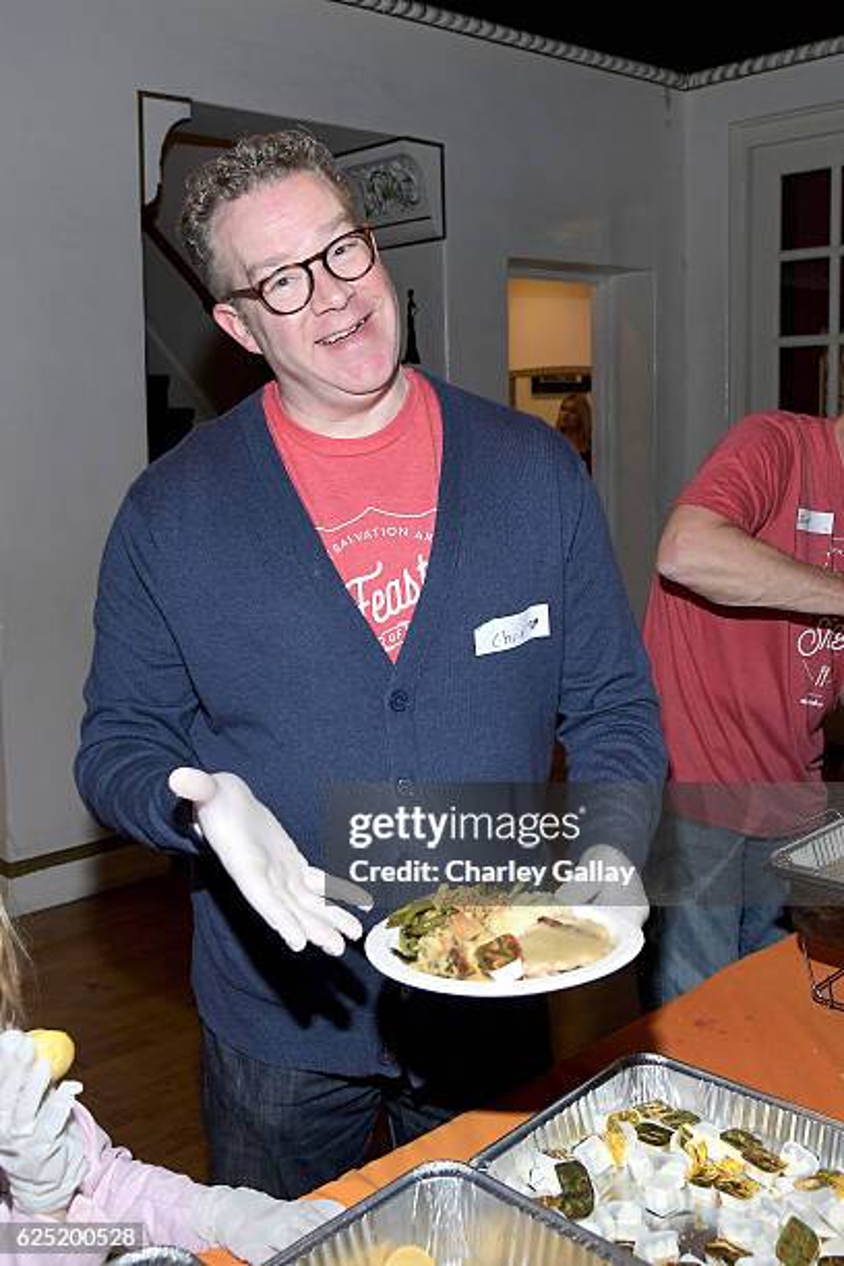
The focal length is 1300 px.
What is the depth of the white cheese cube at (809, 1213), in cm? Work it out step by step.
Edge pixels: (822, 1191), (822, 1235)
True size: about 3.8 cm
Size in the image = 1235 - 1191 = 44 px
Distance from the camera = focal length * true size / size in the image = 1300 * 3.8 / 44 = 112.3 cm
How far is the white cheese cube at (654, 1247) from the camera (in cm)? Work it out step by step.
Edge pixels: (634, 1247), (679, 1247)
True size: about 3.7 cm
Size in the image = 679 - 634 = 45 px
Distance from the camera = focal length * true size / size in the image = 1300 * 3.7 / 45 = 106.9 cm
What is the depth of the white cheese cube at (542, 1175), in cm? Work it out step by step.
Edge pixels: (544, 1153), (544, 1198)
True size: about 4.0 cm
Size in the image = 1198 - 1153 = 45 px
Distance from the camera = focal length * true size / size in the image = 1300 * 4.0 / 45 = 115.6 cm
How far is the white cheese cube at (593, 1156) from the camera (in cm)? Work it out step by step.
Edge pixels: (582, 1140), (607, 1171)
True size: about 3.7 cm
Size in the image = sqrt((607 - 582)^2 + (1171 - 1140)^2) = 40 px
Distance from the camera = focal length * true size / size in the image = 1300 * 3.7 / 40 = 120.2 cm
